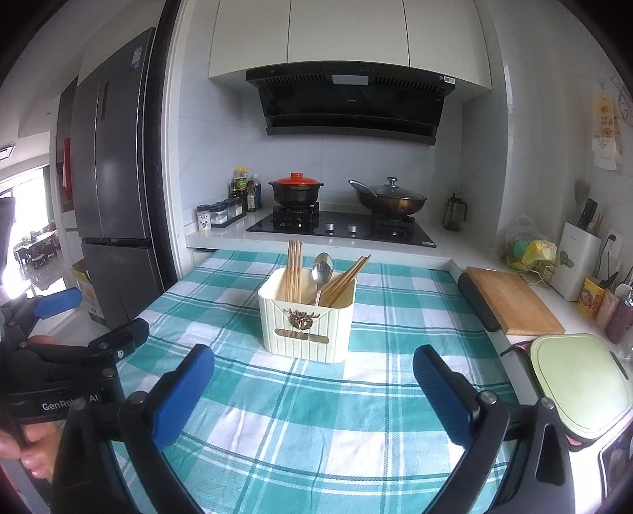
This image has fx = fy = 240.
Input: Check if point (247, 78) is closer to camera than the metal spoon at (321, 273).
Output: Nope
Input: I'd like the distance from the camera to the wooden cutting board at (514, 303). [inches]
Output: 18 inches
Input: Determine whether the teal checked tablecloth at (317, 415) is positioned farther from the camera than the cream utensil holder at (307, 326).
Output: Nope
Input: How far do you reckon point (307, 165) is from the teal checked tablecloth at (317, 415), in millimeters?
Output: 1249 millimeters
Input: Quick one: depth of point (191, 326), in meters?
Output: 0.50 meters
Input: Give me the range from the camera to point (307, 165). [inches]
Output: 50 inches
